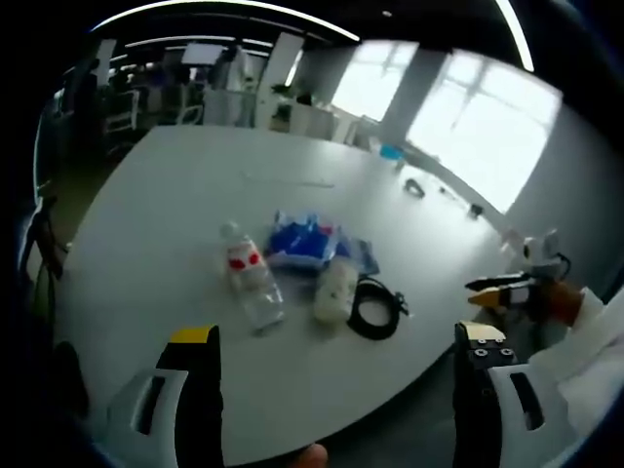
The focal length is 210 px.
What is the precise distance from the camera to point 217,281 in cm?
27.6

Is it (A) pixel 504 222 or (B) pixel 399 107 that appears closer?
(A) pixel 504 222

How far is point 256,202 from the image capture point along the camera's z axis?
18.11 inches

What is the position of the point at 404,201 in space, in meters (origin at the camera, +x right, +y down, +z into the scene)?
(0.313, -0.164, 0.847)

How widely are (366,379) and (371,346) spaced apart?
0.058 meters

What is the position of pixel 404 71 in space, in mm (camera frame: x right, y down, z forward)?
(1158, -2681, 2346)

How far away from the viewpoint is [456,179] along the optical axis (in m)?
2.153

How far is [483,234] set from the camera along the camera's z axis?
1.100 meters

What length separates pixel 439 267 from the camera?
21.47 inches

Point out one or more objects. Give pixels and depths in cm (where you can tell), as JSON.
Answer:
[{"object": "big white table", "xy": [166, 223], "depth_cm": 30.4}, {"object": "clear sleeve", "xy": [304, 244]}, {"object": "red label", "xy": [244, 261], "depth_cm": 25.5}, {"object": "coiled black cable", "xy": [375, 308]}, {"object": "thin strip", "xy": [288, 180], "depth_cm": 59.6}]

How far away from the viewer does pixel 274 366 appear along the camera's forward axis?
21.8 centimetres

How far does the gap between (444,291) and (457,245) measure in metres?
0.371

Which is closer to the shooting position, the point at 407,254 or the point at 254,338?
the point at 254,338

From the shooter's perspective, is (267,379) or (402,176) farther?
(402,176)

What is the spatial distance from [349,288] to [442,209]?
98.8cm

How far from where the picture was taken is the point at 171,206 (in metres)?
0.340

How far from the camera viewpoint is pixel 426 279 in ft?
1.566

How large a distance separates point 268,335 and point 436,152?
2.833 m
